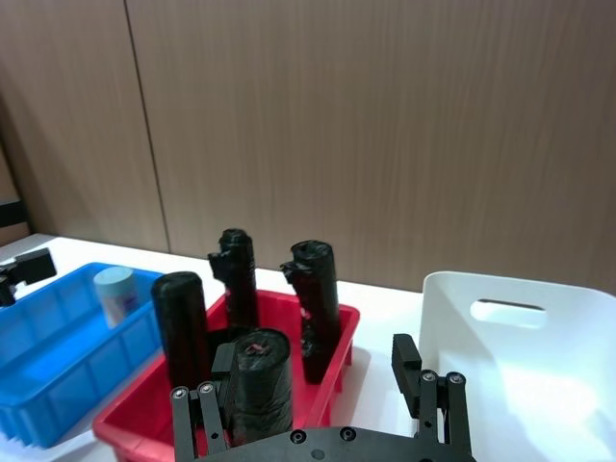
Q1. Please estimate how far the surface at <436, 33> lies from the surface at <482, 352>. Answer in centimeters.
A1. 40.1 centimeters

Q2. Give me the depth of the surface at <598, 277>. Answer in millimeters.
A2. 516 millimeters

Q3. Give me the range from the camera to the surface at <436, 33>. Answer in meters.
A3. 0.476 meters

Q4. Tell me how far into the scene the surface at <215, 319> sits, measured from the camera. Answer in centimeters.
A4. 45.7 centimeters

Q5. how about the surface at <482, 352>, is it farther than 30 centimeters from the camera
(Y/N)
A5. Y

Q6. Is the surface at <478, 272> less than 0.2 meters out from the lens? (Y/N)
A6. N

